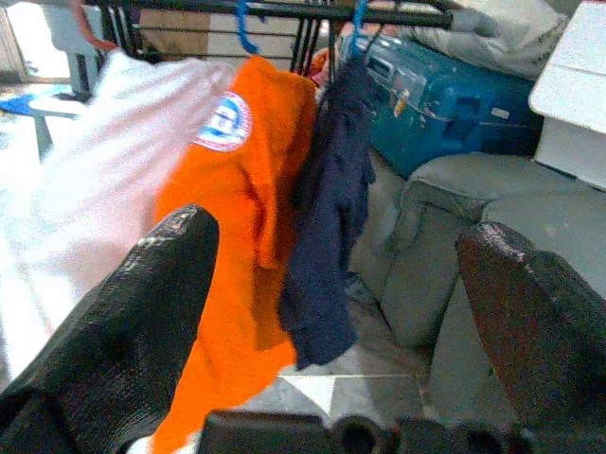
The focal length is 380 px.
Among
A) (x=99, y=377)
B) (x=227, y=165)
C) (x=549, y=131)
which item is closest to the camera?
(x=99, y=377)

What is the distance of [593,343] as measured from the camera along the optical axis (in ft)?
0.204

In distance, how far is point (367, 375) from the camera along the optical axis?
96.3cm

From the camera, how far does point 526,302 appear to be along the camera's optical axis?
0.075 meters

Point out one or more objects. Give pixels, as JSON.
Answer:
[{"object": "dark garment", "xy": [332, 208]}]

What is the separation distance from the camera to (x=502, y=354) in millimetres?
84

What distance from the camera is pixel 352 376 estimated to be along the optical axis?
0.958 m

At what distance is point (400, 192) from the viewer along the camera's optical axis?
0.916 m

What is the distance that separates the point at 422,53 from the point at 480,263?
39.54 inches

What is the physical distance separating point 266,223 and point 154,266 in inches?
12.59

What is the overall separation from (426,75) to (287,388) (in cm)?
80.3

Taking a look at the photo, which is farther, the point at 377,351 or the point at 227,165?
the point at 377,351

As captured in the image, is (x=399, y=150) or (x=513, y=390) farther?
(x=399, y=150)

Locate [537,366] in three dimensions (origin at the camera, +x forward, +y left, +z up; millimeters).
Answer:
(72, -43, -26)

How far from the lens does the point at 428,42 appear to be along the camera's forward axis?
0.996 m

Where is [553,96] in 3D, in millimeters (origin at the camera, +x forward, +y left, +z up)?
(706, -456, 237)

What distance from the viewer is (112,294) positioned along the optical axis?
2.52 inches

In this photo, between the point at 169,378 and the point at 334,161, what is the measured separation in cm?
34.7
